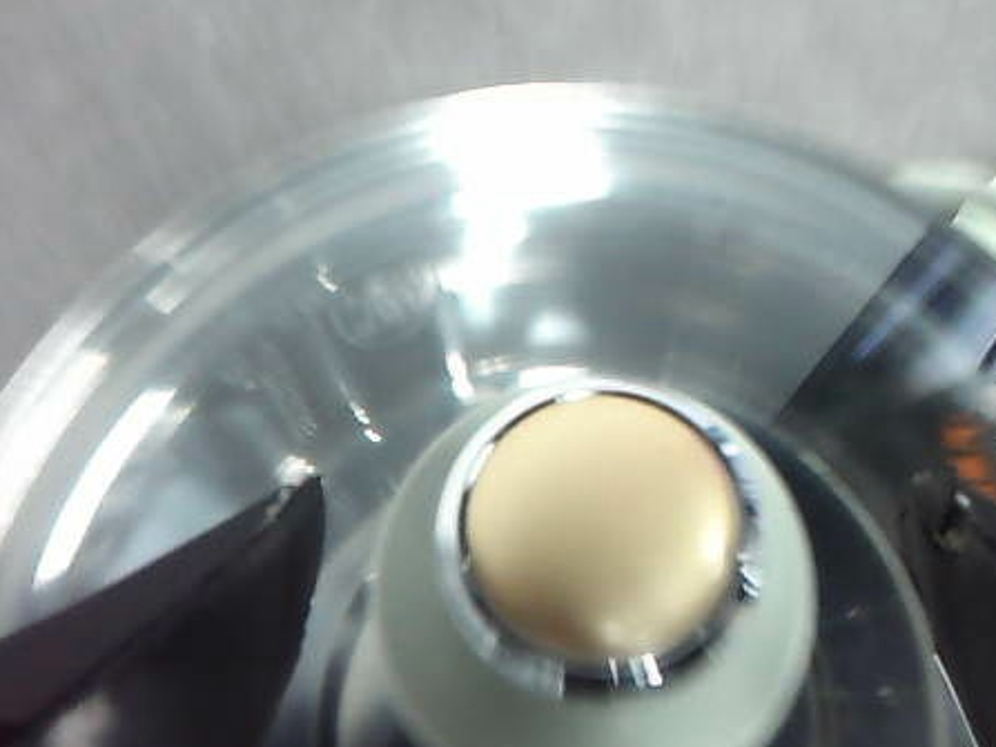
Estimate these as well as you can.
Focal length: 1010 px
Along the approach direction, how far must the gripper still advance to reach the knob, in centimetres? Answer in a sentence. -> In the pointing direction, the distance still to close between the jaws and the knob is 0.6cm.
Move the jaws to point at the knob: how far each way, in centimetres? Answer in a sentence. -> Pointing the fingers straight at the knob calls for a shift of 0.2cm left and 0.8cm down.
